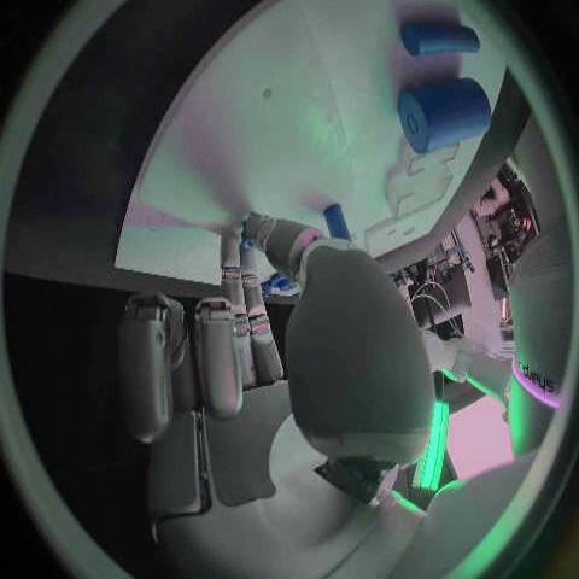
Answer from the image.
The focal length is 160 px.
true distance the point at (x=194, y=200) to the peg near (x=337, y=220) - 0.11m
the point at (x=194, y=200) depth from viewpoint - 0.09m
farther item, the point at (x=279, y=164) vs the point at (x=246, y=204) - the point at (x=246, y=204)
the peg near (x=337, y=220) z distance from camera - 0.13m
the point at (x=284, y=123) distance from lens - 0.07m
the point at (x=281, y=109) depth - 0.06m
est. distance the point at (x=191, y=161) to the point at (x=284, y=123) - 0.05m
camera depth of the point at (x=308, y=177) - 0.10m
